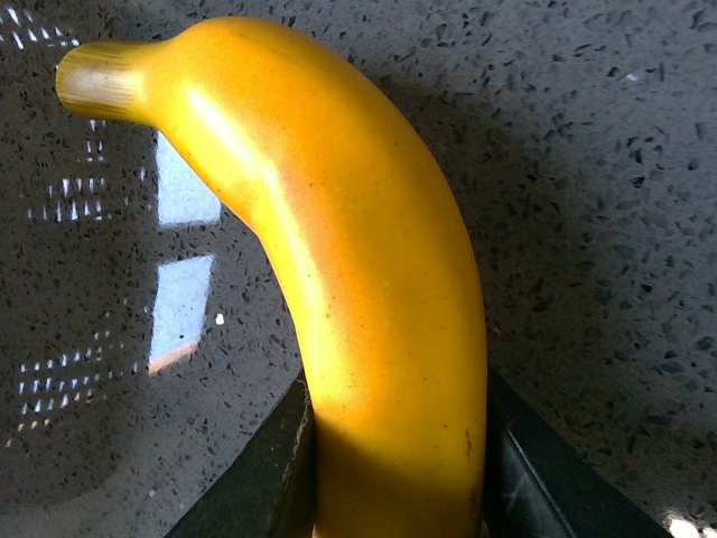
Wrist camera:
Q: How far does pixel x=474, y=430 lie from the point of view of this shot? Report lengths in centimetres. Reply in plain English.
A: From where the picture was taken, pixel x=474, y=430 is about 7.4 cm away.
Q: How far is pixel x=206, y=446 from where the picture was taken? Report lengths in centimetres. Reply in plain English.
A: Pixel x=206, y=446 sits 13.7 cm from the camera.
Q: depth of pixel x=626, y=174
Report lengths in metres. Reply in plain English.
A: Looking through the camera, pixel x=626, y=174 is about 0.093 m away.
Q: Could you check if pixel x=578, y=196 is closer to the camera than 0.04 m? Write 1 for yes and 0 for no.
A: 0
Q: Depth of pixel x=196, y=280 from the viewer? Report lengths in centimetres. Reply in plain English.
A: The camera is separated from pixel x=196, y=280 by 12.9 cm.
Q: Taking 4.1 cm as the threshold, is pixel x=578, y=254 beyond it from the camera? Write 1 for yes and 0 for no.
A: 1
